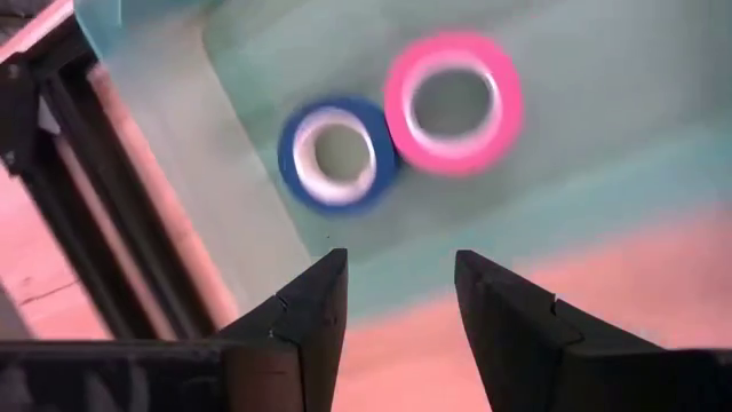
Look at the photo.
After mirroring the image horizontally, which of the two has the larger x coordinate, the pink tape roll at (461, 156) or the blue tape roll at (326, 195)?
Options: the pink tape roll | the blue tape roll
the blue tape roll

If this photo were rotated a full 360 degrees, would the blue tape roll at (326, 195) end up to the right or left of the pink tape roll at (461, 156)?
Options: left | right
left

